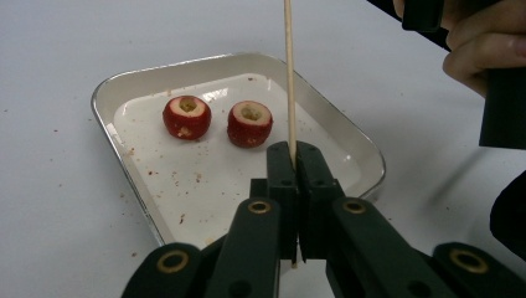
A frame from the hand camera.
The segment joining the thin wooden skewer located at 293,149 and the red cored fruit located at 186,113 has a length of 9.3 centimeters.
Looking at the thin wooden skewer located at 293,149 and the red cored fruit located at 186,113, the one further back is the red cored fruit.
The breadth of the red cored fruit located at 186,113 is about 2.8 centimeters.
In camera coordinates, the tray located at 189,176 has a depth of 15.5 centimeters.
